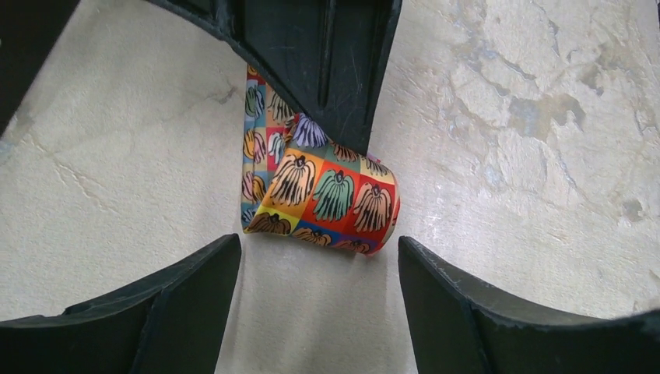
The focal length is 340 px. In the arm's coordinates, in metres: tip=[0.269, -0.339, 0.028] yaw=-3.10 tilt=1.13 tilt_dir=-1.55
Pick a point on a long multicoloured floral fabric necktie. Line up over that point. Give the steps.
Long multicoloured floral fabric necktie: at (319, 190)
Spot straight below the gripper: (317, 243)
Error right in the image ≈ 0.001 m
Error up in the image ≈ 0.018 m
Image right, in the arm's axes = (cos(yaw), sin(yaw)) = (cos(-3.10), sin(-3.10)) = (-0.999, -0.042)
Image up, in the arm's axes = (-sin(yaw), cos(yaw)) = (0.042, -0.999)
Move = error right × image right + error up × image up = 0.001 × (-0.999, -0.042) + 0.018 × (0.042, -0.999) = (0.000, -0.018) m
New position = tip + move = (0.269, -0.339) + (0.000, -0.018) = (0.269, -0.357) m
Length of the move = √(0.000² + (-0.018)²) = 0.018 m
Lined up to begin with (within 0.02 m)? 0.018 < 0.02, so yes
